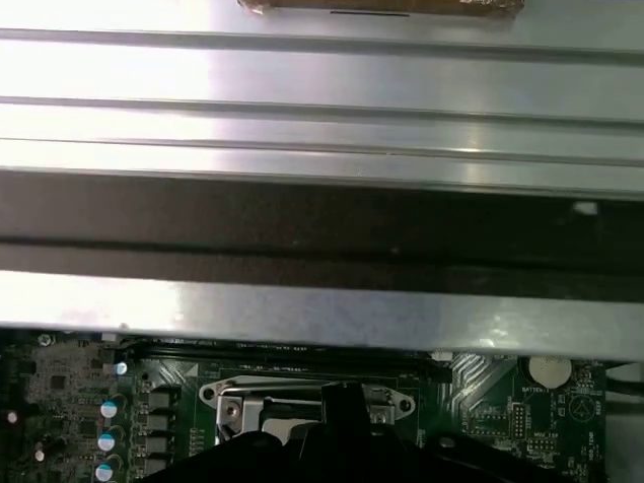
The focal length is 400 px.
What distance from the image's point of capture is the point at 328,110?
0.751 ft

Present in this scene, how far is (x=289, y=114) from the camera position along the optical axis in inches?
9.01

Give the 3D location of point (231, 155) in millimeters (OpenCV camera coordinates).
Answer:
(-51, -49, 230)

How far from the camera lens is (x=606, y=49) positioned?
225 millimetres

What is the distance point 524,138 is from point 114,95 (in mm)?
235

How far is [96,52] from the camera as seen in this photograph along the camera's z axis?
228 millimetres

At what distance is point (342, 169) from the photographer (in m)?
0.229

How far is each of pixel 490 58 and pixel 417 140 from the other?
0.203ft

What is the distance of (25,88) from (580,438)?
0.346 metres

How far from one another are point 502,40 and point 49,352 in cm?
29.1

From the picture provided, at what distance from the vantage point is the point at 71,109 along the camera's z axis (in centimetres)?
22.8

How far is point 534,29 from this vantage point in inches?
8.89

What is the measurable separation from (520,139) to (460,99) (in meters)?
0.041

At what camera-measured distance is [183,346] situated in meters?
0.190

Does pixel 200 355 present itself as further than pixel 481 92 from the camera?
No

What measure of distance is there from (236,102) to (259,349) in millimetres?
137

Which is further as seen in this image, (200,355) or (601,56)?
(601,56)

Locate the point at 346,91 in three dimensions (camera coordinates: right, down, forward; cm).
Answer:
(1.4, -8.4, 22.8)

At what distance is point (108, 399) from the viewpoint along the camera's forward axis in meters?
0.192

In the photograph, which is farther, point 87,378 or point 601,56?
point 601,56

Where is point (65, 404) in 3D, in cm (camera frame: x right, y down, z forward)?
(-12.5, 7.9, 19.2)
